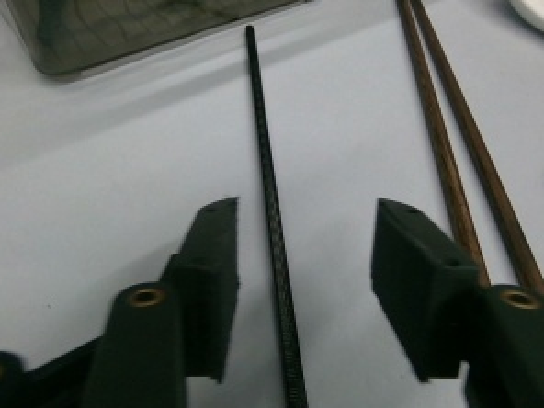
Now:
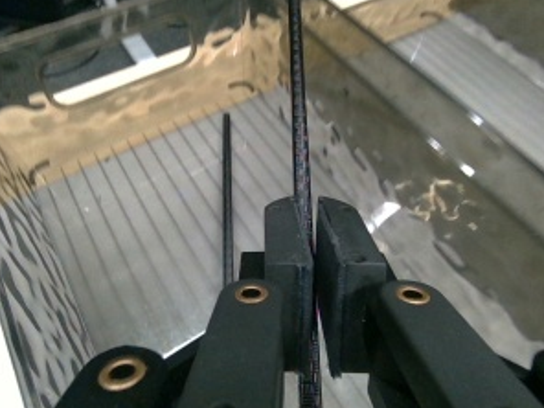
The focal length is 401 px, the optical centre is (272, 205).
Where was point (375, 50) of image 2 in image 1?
out of view
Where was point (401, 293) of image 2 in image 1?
on the gripper
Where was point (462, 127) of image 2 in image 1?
out of view
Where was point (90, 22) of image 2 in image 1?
out of view
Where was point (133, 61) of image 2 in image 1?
out of view
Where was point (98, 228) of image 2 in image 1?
out of view
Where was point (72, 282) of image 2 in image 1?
out of view
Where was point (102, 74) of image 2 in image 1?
out of view
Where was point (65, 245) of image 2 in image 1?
out of view
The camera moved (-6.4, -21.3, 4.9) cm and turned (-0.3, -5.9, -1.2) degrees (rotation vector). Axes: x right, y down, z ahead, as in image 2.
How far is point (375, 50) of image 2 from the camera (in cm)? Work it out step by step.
Same point in image 1: out of view, so can't triangulate
Estimated depth ~ 18.4 cm
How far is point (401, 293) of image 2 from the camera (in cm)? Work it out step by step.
Same point in image 1: it moves with the camera, so can't triangulate
Estimated depth ~ 7.2 cm
